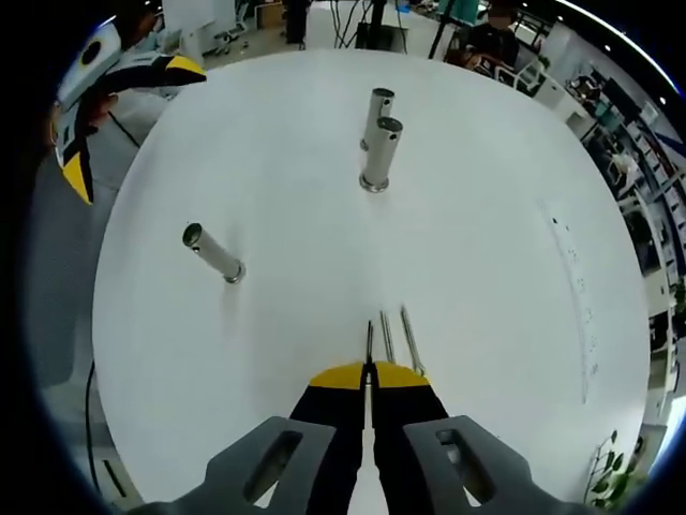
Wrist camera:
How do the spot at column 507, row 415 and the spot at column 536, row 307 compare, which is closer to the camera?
the spot at column 507, row 415
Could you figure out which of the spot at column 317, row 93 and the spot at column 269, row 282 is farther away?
the spot at column 317, row 93
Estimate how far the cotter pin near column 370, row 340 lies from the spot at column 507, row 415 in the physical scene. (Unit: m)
around 0.148 m
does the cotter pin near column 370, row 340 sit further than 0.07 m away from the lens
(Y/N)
Y
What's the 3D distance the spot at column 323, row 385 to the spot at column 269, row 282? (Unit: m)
around 0.090 m
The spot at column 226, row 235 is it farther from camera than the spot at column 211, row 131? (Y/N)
N
